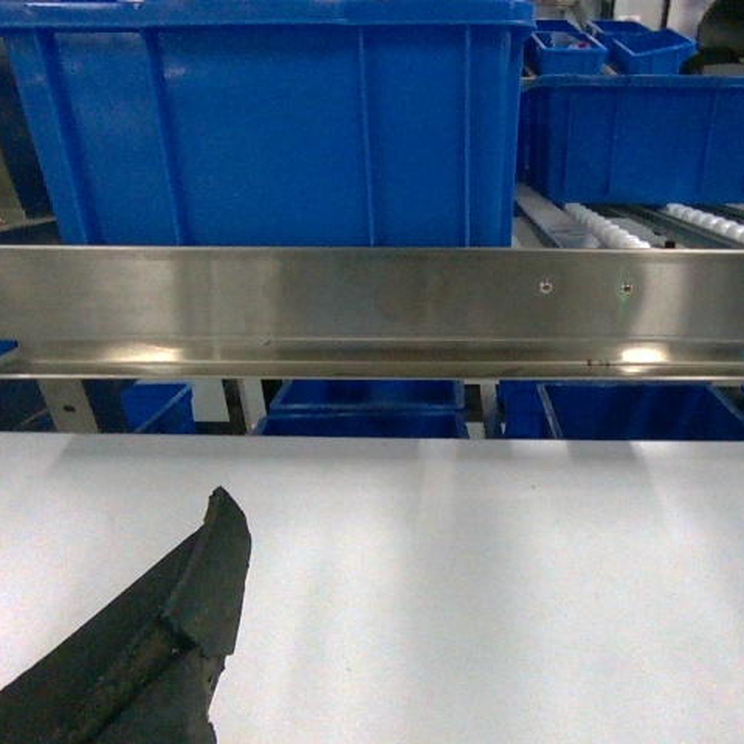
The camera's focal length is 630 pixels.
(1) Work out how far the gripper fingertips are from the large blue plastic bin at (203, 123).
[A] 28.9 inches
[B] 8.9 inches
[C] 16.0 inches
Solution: [C] 16.0 inches
